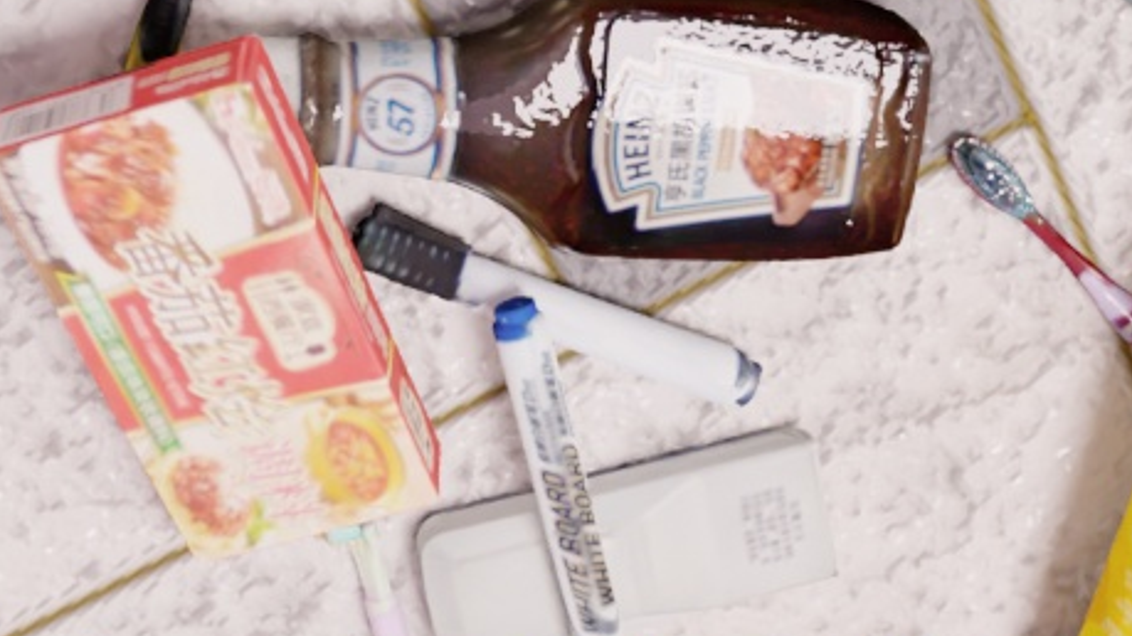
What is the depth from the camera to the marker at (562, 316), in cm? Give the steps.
Edge pixels: (352, 228), (756, 391)
True size across the view ≈ 12.7 cm
Apparent size = √((756 − 352)² + (391 − 228)²) = 436 px
Focal length ≈ 2260 px
Depth = focal length × true size / apparent size = 2260 × 12.7 / 436 = 65.8 cm
